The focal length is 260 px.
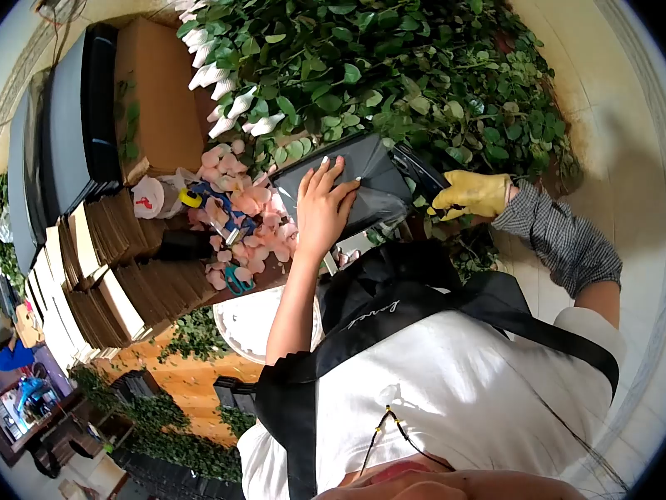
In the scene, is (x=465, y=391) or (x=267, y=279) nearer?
(x=465, y=391)

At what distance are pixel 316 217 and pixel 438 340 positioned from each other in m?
0.26

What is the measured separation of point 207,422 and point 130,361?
3.156ft

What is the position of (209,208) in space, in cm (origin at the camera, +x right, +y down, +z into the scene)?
(-30.7, -10.3, 58.2)

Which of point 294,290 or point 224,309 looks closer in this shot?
point 294,290

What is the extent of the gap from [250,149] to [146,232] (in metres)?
0.33

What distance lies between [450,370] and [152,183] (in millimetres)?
606

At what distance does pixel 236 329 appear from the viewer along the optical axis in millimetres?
1200

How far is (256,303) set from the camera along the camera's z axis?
1172 millimetres

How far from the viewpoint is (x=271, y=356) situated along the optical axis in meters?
0.42

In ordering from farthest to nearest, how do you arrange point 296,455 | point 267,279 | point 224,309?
point 224,309 → point 267,279 → point 296,455

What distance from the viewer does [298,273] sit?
1.367 ft

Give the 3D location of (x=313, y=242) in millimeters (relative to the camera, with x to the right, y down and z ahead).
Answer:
(-32, -12, 408)

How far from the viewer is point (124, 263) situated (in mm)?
411

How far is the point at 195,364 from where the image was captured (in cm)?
173.4

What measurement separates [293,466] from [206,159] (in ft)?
2.16

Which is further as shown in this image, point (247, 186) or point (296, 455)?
point (247, 186)

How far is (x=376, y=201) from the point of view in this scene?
44.1 centimetres

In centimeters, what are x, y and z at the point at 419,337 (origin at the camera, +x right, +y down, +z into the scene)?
(8.2, 8.3, 22.4)

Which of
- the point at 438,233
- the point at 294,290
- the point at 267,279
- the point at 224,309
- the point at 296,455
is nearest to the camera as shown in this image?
the point at 296,455

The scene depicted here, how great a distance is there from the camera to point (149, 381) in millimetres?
1635

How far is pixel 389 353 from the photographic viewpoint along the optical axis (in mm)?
227

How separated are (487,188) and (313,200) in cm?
27.1
